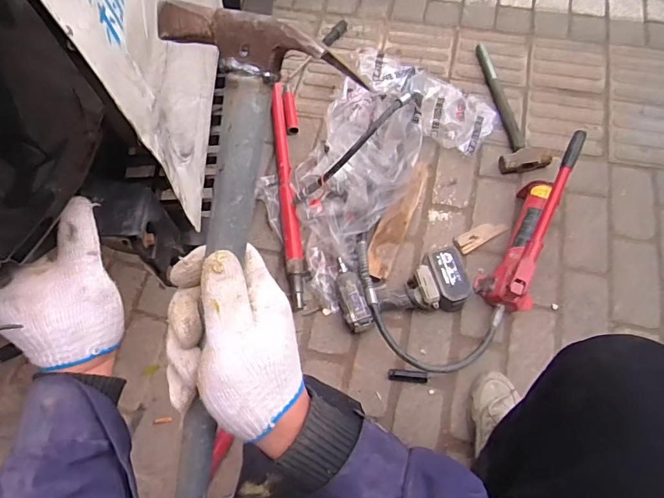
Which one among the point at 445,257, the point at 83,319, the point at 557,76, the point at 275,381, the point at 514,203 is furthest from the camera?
the point at 557,76

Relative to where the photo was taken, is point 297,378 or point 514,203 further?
point 514,203

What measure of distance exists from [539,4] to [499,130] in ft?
1.59

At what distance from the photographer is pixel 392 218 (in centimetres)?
98.5

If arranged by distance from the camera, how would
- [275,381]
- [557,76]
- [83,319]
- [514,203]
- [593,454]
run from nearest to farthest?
[275,381] < [83,319] < [593,454] < [514,203] < [557,76]

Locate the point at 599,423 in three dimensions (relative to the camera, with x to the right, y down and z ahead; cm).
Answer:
(22.9, 14.9, 38.3)

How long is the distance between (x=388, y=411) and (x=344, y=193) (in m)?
0.48

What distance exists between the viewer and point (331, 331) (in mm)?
947

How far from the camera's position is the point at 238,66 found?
0.25 metres

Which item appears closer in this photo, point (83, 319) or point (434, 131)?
point (83, 319)

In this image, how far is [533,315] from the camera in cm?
92.6

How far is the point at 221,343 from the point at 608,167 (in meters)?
1.07

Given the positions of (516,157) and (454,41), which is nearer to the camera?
(516,157)

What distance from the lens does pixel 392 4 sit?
53.53 inches

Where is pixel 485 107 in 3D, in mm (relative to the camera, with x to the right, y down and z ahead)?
(390, -360, 1136)

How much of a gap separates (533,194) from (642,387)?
647 millimetres

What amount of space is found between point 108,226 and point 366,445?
0.928 ft

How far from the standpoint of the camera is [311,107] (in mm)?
1185

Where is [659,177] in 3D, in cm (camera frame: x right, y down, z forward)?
(76.2, -16.6, 104.0)

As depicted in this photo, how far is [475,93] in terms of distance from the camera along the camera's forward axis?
1.17 metres

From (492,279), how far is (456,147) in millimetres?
355

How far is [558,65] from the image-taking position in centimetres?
121.4

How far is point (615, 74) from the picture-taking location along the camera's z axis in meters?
1.19
